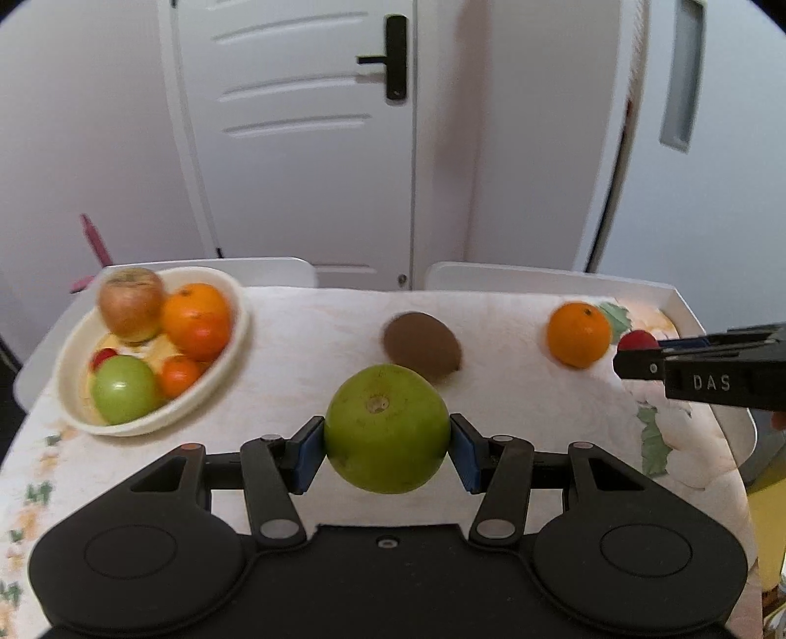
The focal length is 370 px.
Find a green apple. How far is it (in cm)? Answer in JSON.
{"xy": [386, 420], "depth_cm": 12.4}
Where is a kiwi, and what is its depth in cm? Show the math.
Position in the image: (416, 340)
Edges: (386, 326), (461, 364)
Size in the image = √((461 − 386)² + (364 − 326)²) = 84 px
Physical size ≈ 6.1 cm
Depth = focal length × physical size / size in the image = 370 × 6.1 / 84 = 26.9 cm
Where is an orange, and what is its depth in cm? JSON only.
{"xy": [579, 331], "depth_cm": 26.0}
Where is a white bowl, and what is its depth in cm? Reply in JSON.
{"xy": [88, 334], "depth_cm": 27.9}
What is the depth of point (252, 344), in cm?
30.1
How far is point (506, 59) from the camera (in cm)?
57.2
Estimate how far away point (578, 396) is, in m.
0.258
